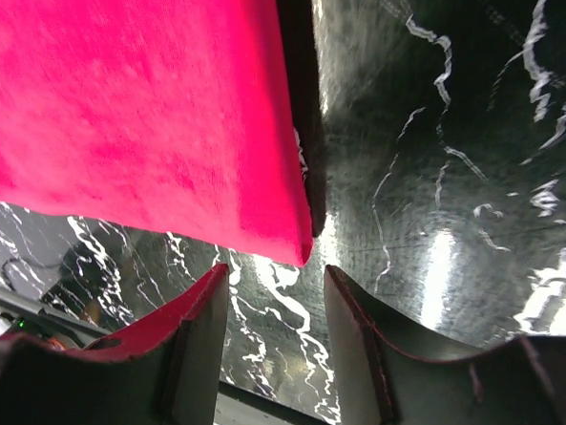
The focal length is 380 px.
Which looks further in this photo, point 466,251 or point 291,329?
point 291,329

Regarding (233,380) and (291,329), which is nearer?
(291,329)

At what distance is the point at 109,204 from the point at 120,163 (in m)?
0.037

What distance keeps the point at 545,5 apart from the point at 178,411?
12.4 centimetres

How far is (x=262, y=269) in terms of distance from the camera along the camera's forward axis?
212 millimetres

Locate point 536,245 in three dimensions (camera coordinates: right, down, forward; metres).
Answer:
(0.089, 0.012, 0.131)

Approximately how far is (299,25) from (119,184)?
0.388ft

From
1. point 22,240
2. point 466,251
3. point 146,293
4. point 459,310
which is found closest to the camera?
point 466,251

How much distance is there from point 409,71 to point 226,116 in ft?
0.201

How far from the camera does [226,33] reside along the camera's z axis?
0.112 m

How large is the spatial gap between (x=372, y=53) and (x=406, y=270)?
9.4 centimetres

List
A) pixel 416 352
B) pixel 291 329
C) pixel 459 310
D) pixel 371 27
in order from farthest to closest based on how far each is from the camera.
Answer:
pixel 291 329 → pixel 459 310 → pixel 371 27 → pixel 416 352

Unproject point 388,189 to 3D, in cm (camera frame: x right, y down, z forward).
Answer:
(4.0, -0.9, 14.2)

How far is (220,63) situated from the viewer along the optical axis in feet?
0.392

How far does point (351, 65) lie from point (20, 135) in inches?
6.85

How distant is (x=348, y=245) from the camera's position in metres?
0.170

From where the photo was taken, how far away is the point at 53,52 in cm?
14.7

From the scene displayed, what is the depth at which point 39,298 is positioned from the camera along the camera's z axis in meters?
0.475

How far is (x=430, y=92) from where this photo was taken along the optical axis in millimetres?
113

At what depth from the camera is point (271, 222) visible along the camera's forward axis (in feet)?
0.513

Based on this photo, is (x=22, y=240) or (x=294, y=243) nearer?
(x=294, y=243)

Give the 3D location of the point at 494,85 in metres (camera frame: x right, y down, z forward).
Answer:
(0.059, -0.035, 0.105)

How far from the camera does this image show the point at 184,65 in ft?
0.413
